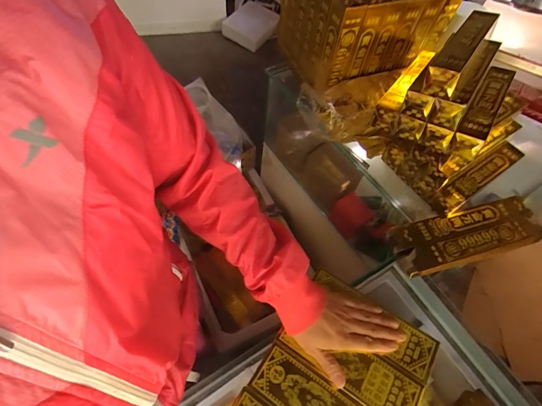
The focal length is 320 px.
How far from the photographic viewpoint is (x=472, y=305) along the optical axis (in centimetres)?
141.1

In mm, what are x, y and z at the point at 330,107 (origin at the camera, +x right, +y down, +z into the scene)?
(107, -173, 574)

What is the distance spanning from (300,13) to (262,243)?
1.713ft

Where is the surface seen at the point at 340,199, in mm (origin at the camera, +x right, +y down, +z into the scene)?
(180, -10, 831)

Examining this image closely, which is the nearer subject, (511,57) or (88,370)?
(88,370)

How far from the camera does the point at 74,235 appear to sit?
0.189 metres

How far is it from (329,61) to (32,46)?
548mm

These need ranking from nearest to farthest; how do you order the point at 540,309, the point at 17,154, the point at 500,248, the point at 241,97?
the point at 17,154 → the point at 500,248 → the point at 540,309 → the point at 241,97

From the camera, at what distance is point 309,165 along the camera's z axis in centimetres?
122.4

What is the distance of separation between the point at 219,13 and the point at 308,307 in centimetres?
233.4

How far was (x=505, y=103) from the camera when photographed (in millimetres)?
590

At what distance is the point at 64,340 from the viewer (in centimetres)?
19.3

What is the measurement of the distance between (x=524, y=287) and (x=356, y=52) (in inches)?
58.39

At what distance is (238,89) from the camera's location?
7.422 feet

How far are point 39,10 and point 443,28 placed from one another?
2.318 feet

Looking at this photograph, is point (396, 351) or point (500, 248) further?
point (500, 248)

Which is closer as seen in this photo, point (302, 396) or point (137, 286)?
point (137, 286)

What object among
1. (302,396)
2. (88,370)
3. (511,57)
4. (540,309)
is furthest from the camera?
(540,309)

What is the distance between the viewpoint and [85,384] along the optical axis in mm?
210

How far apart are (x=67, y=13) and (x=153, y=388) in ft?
0.885

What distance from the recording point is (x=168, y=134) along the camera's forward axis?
30.1 centimetres

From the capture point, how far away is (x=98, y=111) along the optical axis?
0.192 m

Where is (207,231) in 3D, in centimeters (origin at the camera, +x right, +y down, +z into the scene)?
(-7.8, 3.5, 39.4)
